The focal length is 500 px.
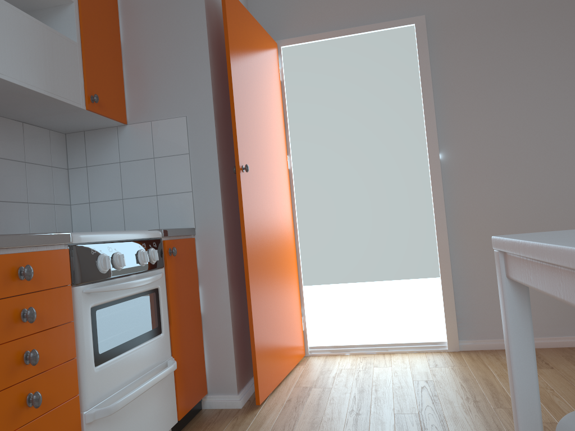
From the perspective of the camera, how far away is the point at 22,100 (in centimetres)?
196

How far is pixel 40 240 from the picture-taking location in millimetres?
1325

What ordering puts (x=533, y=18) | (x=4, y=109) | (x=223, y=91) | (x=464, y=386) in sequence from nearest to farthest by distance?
(x=4, y=109)
(x=464, y=386)
(x=223, y=91)
(x=533, y=18)

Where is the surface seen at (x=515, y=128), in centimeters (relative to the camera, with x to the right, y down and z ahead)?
(145, -49, 296)

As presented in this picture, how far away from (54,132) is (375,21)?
2032 mm

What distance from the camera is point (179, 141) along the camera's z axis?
2.44 meters

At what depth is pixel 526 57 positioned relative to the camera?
9.71 feet

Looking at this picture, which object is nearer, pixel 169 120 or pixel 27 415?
pixel 27 415

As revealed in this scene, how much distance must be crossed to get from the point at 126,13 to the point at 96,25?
0.27 m

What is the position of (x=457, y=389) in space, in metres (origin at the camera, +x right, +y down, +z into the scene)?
(0.87, 0.84, 2.32)

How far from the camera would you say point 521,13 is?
297 cm

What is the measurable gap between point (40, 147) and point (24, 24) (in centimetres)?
70

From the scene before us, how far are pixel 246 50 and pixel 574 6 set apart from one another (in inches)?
76.8

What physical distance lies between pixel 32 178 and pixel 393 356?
2.22m

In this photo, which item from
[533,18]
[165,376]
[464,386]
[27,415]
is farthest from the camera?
[533,18]

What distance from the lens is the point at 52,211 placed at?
2.43 meters

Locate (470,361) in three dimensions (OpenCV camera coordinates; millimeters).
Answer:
(1096, 838, 2758)

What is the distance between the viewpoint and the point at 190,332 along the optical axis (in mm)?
2244

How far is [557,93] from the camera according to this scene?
2.92m

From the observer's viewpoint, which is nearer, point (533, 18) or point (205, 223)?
point (205, 223)

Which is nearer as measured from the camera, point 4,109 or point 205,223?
point 4,109

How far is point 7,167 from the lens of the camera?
7.09 ft

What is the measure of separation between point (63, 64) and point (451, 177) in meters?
2.23
